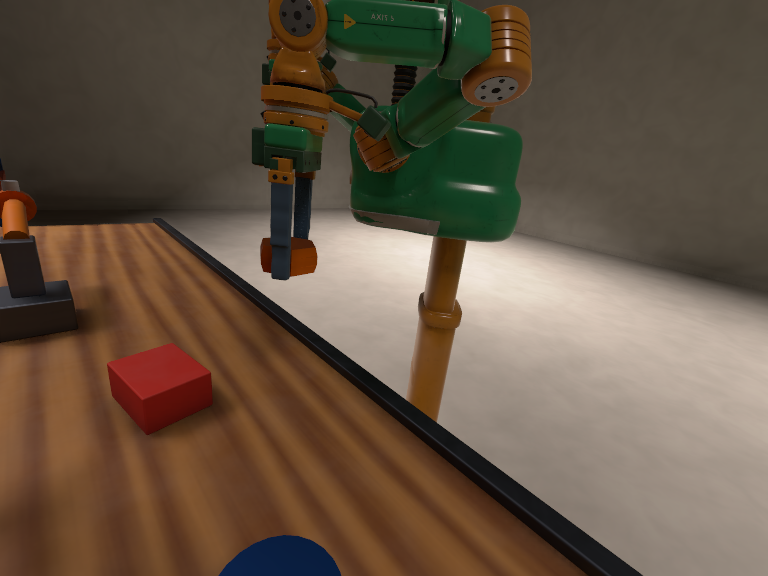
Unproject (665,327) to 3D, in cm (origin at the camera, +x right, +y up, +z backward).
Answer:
(251.7, -35.3, -326.7)

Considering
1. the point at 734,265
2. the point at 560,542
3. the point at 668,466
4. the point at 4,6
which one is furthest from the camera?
the point at 734,265

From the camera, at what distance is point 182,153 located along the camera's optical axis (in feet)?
18.121

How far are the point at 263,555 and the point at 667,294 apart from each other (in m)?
5.339

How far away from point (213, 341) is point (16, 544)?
30.8 centimetres

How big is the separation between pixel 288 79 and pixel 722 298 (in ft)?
19.280

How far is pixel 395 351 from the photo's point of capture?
230.4 cm

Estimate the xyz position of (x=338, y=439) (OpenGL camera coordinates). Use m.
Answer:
(-0.049, -0.163, -0.394)

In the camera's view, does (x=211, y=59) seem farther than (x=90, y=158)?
Yes

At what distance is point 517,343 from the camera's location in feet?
8.575

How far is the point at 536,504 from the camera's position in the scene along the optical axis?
1.075 feet

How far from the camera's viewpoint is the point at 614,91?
596.3 centimetres

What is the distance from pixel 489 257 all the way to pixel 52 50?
591.4 cm

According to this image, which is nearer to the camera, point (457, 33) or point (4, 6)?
point (457, 33)

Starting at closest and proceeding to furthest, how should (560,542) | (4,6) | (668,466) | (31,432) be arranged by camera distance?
1. (560,542)
2. (31,432)
3. (668,466)
4. (4,6)

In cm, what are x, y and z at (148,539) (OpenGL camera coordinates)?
(-17.8, -19.0, -27.6)

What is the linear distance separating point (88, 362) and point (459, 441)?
473 millimetres

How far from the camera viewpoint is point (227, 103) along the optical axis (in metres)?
5.713

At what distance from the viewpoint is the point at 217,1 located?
5.208 m

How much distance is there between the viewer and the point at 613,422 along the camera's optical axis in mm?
1875

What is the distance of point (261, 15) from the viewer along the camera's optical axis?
5.637 m

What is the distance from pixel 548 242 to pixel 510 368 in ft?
17.120

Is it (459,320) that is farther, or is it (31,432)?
(459,320)
